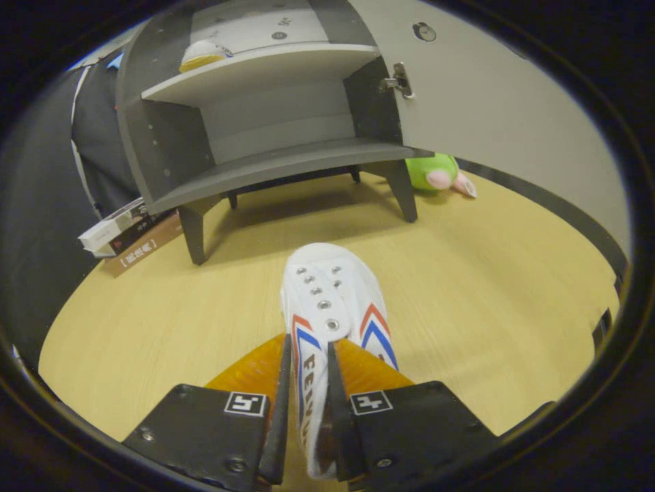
If you measured straight from the surface at (458, 388) to the green plush toy seen at (435, 171) with a ruler, what would you get?
a: 0.834 meters b: 0.405 meters c: 1.721 meters d: 0.196 meters
b: 0.405 meters
depth of the green plush toy seen at (435, 171)
a: 1.275 meters b: 0.693 meters c: 2.344 meters d: 0.377 meters
d: 0.377 meters
Which has more distance from the camera: the surface at (278, 385) or the surface at (256, 318)?
a: the surface at (278, 385) b: the surface at (256, 318)
b: the surface at (256, 318)
Length of the straight line joining the surface at (135, 196) and the surface at (458, 229)?
a: 0.952 meters b: 1.800 meters
a: 0.952 meters
nearer the camera? the surface at (207, 258) or the surface at (135, 196)
a: the surface at (207, 258) b: the surface at (135, 196)
a: the surface at (207, 258)
Work out how far the surface at (458, 388) is from the camera's viewpoint.
a: 0.050 meters b: 0.229 meters c: 0.107 meters
c: 0.107 meters
Range to the surface at (170, 202)?
a: 0.213 meters b: 0.331 meters c: 0.515 meters d: 0.801 meters
a: 0.213 meters
I want to know how far the surface at (170, 202) is from the surface at (207, 258).
a: 0.133 meters b: 0.285 meters
a: 0.133 meters
